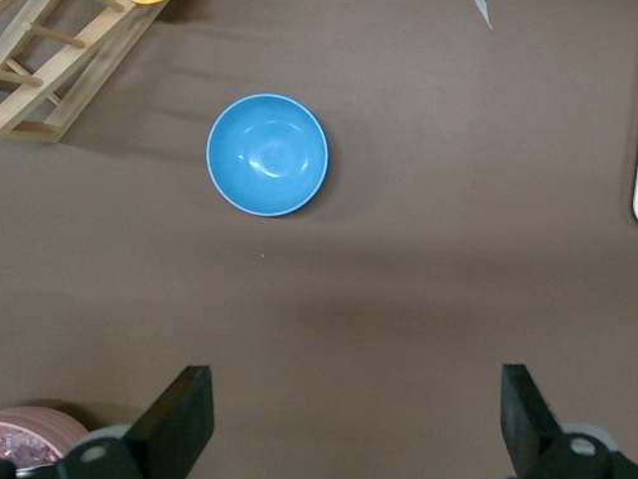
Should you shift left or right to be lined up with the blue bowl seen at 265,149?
left
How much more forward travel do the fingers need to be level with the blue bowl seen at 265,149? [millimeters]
416
